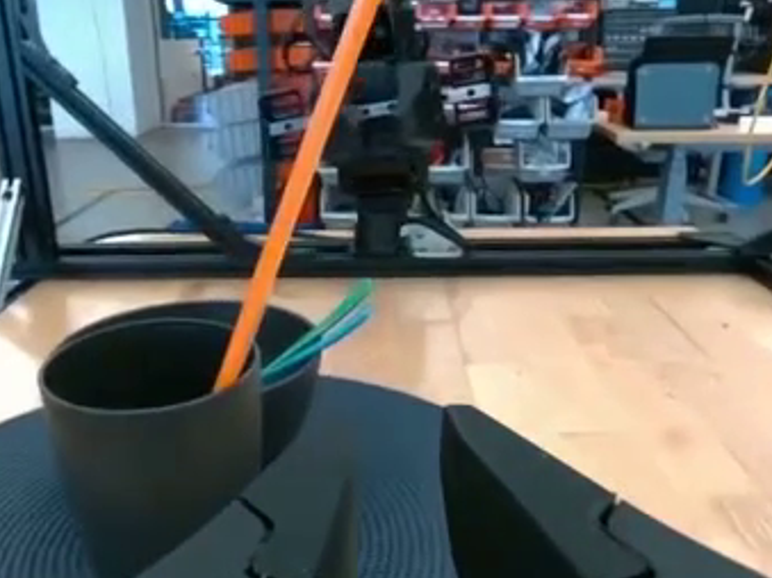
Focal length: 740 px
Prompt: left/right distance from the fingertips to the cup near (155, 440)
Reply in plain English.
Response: About 6.3 centimeters left.

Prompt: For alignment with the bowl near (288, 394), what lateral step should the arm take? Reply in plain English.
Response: Something like 2.8 centimeters left.

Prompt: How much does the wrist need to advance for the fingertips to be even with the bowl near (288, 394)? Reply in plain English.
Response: Around 23.4 centimeters to go.

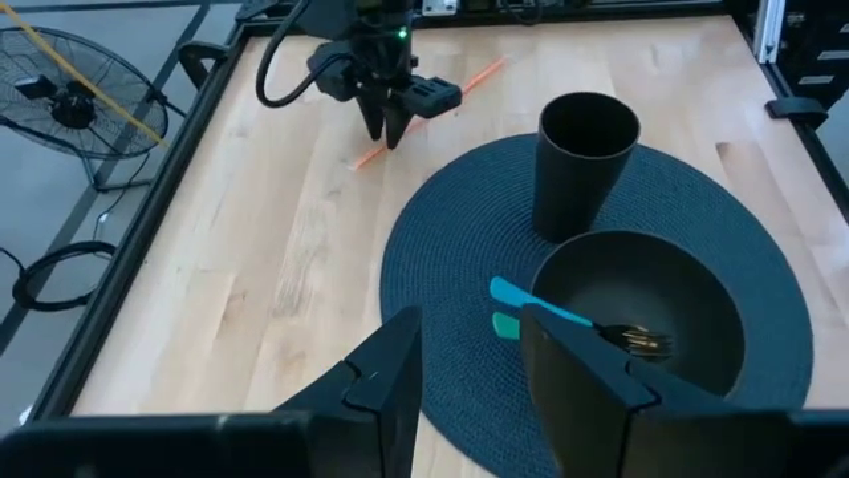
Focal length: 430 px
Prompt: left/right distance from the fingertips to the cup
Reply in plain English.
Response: About 12.9 centimeters right.

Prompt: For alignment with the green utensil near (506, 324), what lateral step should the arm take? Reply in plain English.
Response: Something like 4.2 centimeters right.

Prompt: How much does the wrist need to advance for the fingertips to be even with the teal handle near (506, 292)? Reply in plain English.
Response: Around 18.0 centimeters to go.

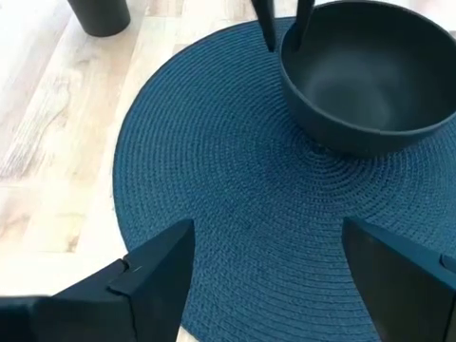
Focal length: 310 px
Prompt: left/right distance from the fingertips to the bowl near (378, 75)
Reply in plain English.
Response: About 12.6 centimeters right.

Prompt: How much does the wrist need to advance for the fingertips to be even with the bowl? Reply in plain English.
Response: Around 21.7 centimeters to go.

